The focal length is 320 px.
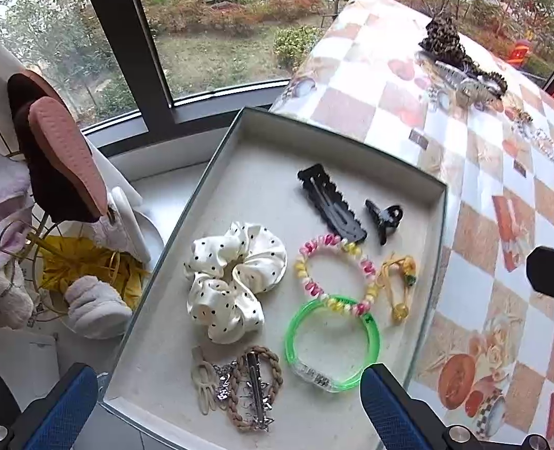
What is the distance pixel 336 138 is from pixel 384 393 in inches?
9.67

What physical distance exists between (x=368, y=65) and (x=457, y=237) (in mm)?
256

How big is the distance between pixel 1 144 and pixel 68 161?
25.8 centimetres

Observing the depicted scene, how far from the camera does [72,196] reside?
1.334 feet

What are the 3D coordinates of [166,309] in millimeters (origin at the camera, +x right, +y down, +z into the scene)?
(-92, 70, 248)

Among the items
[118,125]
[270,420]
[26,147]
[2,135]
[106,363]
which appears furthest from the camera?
[118,125]

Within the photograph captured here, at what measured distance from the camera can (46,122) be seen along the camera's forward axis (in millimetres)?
311

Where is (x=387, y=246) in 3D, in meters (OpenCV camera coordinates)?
(0.102, 0.017, 0.283)

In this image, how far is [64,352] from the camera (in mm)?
699

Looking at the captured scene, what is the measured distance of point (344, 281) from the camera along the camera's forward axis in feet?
0.87

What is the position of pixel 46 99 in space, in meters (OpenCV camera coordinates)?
(-0.286, -0.179, 0.313)

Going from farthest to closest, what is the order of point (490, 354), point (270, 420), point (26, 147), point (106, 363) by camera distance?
point (106, 363) → point (26, 147) → point (490, 354) → point (270, 420)

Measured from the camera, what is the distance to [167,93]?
0.74 m

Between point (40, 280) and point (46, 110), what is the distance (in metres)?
0.64

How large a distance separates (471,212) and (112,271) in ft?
2.56

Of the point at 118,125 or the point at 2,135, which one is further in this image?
the point at 118,125

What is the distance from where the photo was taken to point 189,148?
36.45 inches

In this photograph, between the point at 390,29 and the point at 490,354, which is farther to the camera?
the point at 390,29

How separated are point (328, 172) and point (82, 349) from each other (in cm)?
81.0

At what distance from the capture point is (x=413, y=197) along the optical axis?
307 millimetres

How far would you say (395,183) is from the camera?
307 millimetres

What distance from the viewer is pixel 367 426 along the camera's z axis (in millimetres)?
219

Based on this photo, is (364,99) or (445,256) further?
(364,99)
